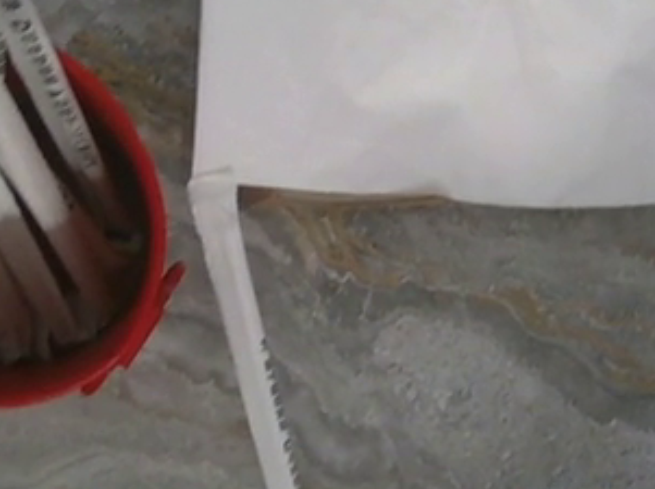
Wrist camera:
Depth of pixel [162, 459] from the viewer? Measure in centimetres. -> Estimated at 31.3 cm.
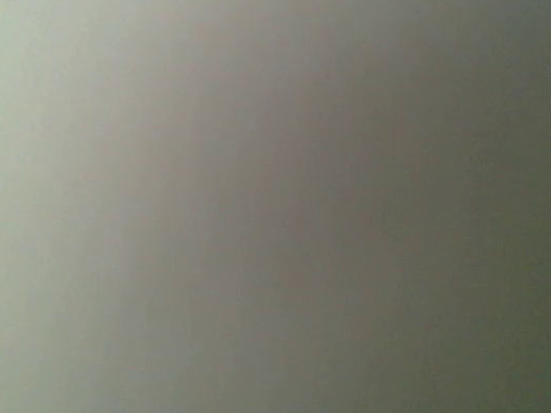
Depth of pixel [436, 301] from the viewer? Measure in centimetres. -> Estimated at 4.4 cm.
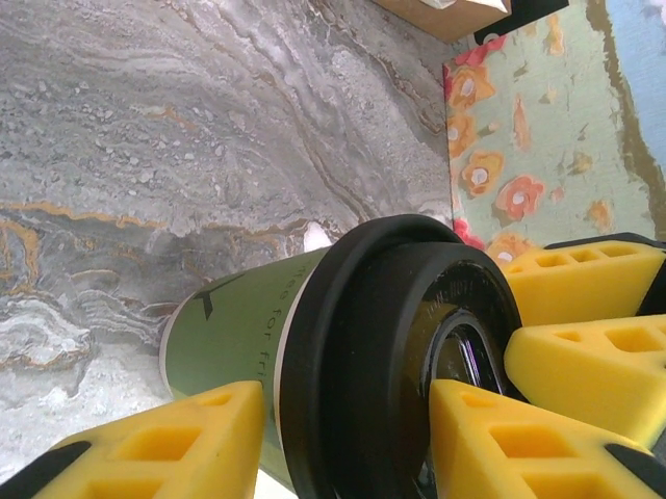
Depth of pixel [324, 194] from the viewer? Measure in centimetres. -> Estimated at 24.2 cm.
